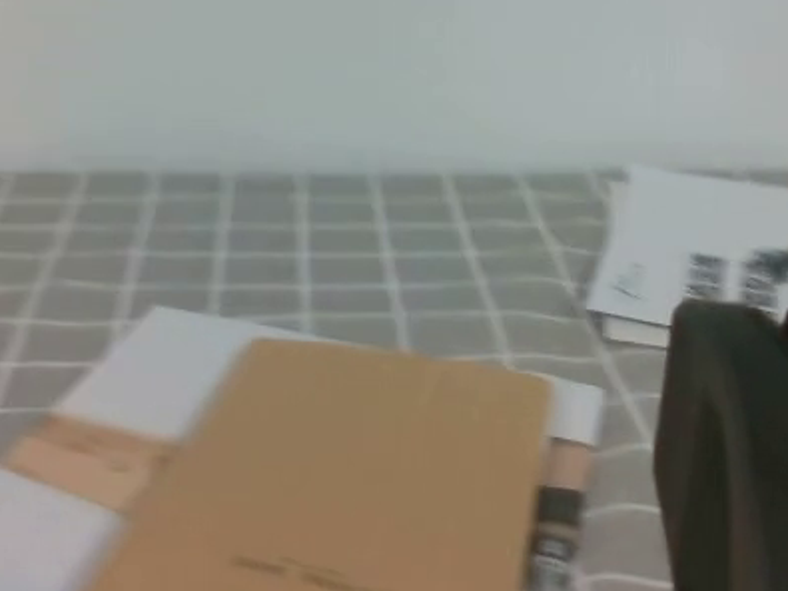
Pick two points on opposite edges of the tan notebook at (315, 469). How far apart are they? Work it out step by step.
True size ~ 14.8 cm
Edge pixels: (166, 469), (539, 469)
Apparent size = 539 - 166 = 373 px
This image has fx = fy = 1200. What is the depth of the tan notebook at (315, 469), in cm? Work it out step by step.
Distance from the camera = focal length * true size / apparent size = 1200 * 14.8 / 373 = 47.6 cm
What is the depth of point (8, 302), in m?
0.642
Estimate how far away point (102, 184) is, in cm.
78.8
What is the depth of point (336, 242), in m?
0.702
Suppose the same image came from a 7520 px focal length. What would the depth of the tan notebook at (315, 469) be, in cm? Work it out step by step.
Distance from the camera = focal length * true size / apparent size = 7520 * 14.8 / 373 = 298.4 cm
